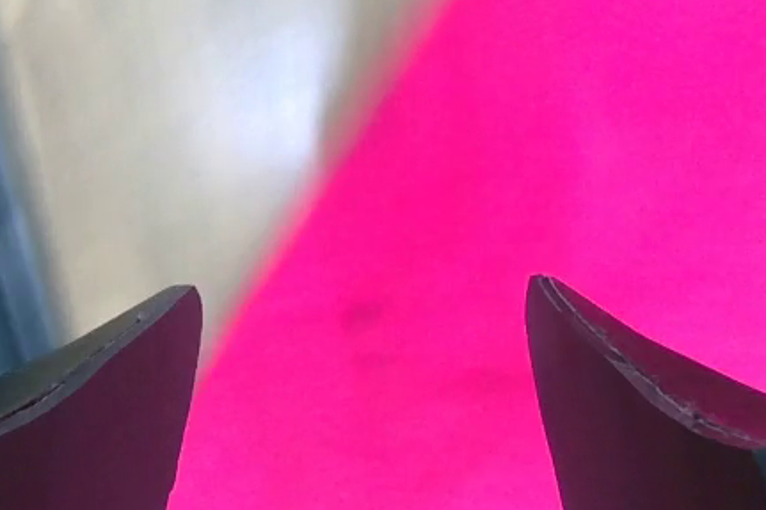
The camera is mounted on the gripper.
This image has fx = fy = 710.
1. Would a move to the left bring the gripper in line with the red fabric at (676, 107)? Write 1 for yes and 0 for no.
0
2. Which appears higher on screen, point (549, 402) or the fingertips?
the fingertips
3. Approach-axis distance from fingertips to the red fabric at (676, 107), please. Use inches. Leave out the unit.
2.5
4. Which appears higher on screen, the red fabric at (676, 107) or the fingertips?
the red fabric at (676, 107)
